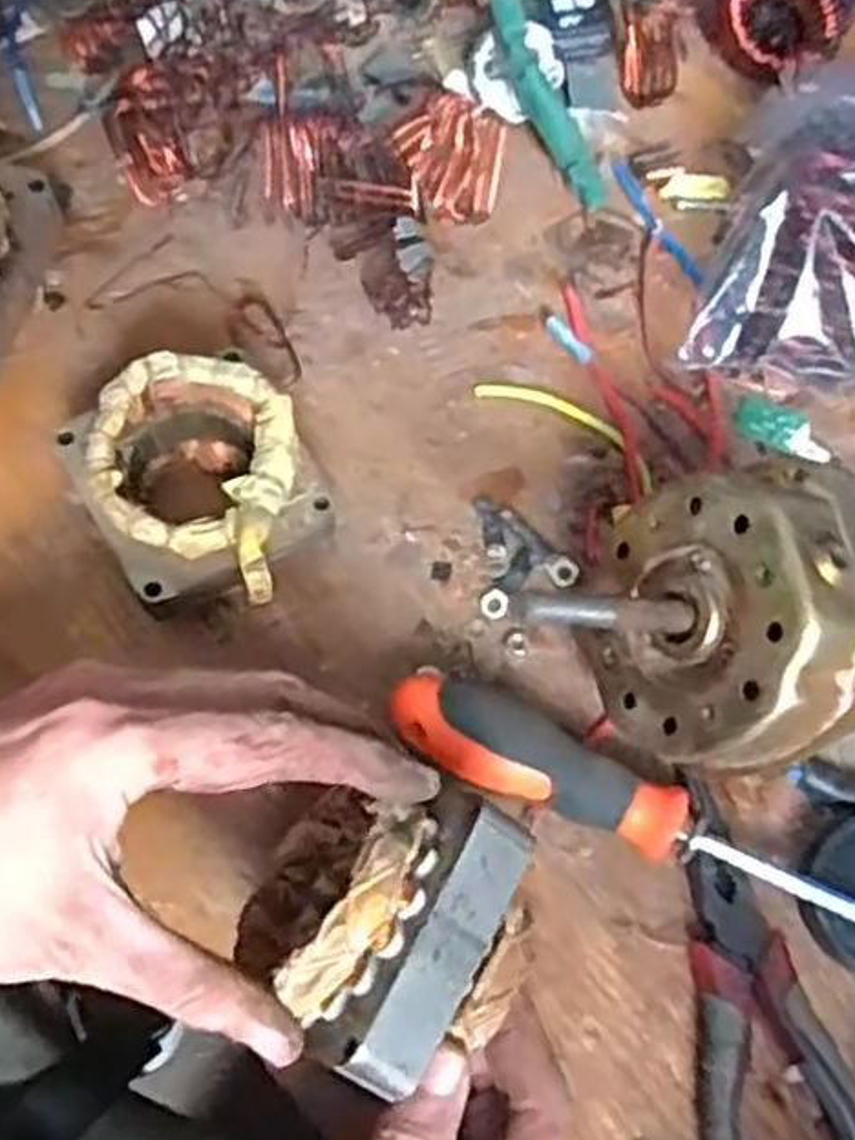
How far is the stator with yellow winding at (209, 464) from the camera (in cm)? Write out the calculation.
Edge pixels: (69, 476), (321, 477)
Actual span ≈ 8.7 cm
Span in the image = sqrt((321 - 69)^2 + (477 - 476)^2) = 252 px
Focal length ≈ 1110 px
Distance = focal length * actual span / span in the image = 1110 * 8.7 / 252 = 38.3 cm
